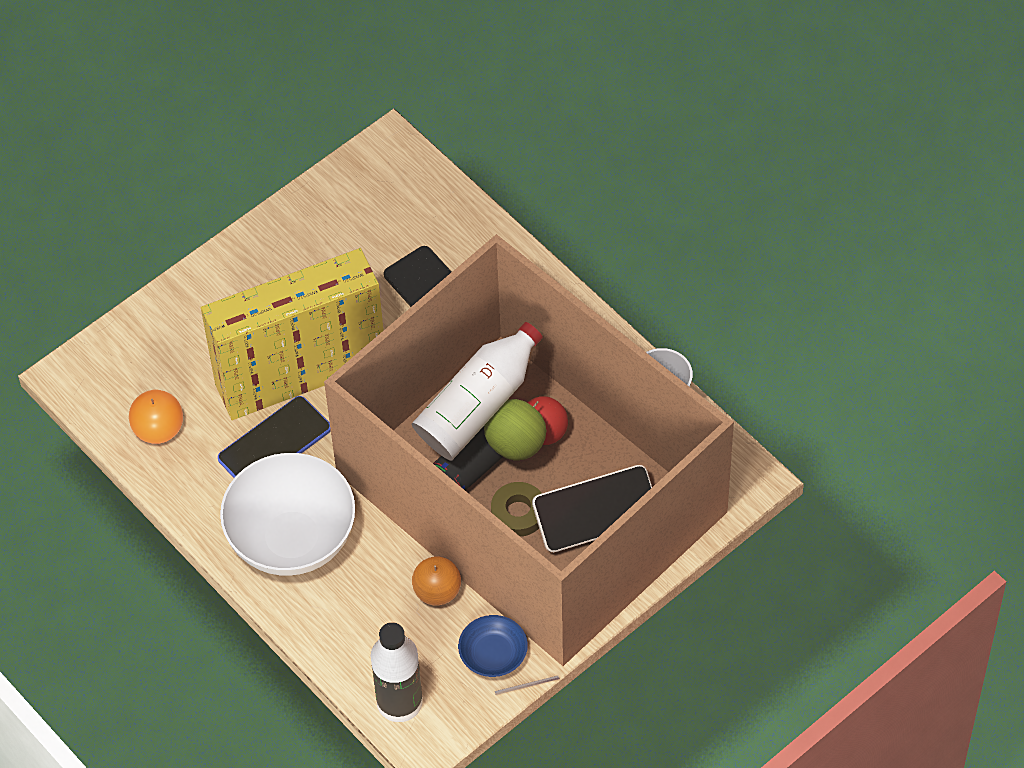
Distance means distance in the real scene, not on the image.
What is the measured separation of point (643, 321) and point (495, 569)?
3.862 ft

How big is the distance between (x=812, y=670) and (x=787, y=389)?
48.2cm

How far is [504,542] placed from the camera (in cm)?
381.3

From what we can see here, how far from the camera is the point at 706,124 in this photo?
5.204 metres

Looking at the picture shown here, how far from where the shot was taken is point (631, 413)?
404.9 centimetres

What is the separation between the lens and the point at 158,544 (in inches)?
189.52

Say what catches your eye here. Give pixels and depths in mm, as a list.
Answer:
- bowl (288, 513): 4062 mm
- bottle (396, 674): 3802 mm

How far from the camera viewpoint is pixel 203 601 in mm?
4761

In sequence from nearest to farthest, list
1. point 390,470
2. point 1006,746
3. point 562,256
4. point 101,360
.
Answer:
point 390,470
point 101,360
point 1006,746
point 562,256

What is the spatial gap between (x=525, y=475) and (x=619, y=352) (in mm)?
232

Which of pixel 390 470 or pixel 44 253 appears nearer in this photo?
pixel 390 470

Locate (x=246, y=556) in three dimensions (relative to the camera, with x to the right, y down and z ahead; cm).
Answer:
(-33.1, 21.5, 400.0)

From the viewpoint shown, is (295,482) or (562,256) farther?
(562,256)

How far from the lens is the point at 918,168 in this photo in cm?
514.9

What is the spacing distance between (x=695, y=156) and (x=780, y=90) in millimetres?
193

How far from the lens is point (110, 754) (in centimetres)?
463.2

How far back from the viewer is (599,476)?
4.030 metres

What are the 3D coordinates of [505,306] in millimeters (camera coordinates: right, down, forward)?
(-8, -99, 4122)
